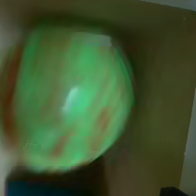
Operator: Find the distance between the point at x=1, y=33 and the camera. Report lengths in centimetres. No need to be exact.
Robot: 17 centimetres from the camera.
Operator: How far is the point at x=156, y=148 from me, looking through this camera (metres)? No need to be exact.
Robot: About 0.12 metres from the camera.
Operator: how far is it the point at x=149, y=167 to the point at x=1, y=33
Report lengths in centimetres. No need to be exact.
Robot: Around 11 centimetres, point to point.
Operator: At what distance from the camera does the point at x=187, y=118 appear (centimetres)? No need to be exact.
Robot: I'd say 11 centimetres.
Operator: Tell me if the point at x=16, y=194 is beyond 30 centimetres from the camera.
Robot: No
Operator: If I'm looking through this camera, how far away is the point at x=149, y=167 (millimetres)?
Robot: It's about 126 millimetres away.
